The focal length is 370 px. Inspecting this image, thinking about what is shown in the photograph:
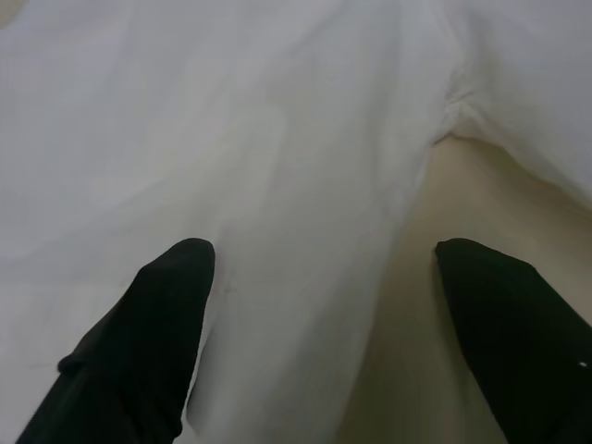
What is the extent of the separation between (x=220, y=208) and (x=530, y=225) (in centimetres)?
8.8

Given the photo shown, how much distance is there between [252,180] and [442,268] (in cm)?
6.2

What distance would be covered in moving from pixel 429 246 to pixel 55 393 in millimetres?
87

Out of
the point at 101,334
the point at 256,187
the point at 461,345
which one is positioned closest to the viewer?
the point at 101,334

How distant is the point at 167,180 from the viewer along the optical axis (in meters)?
0.126

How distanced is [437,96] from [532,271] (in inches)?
2.14

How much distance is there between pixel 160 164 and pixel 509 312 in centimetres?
11.4

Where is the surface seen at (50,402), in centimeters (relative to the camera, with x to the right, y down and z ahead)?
(-3.9, 2.9, 5.7)

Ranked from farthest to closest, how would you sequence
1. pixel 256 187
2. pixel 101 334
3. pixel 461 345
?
1. pixel 256 187
2. pixel 461 345
3. pixel 101 334

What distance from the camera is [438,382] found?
83 mm

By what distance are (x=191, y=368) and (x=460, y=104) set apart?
0.316ft

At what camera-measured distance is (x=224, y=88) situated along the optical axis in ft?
0.436

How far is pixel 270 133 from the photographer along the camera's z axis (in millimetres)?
122

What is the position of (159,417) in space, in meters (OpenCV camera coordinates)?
(-0.024, 0.035, 0.065)

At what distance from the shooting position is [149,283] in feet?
0.234

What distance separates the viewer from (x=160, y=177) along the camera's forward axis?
0.127 metres

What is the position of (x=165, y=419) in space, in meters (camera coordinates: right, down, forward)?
(-0.024, 0.036, 0.067)

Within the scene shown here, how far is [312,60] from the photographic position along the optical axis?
122 mm

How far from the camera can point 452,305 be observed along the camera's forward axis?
0.084 metres

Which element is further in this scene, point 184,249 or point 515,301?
point 184,249

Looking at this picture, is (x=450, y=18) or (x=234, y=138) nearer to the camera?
(x=450, y=18)

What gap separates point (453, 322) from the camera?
8.4cm

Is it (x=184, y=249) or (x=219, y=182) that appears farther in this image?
(x=219, y=182)
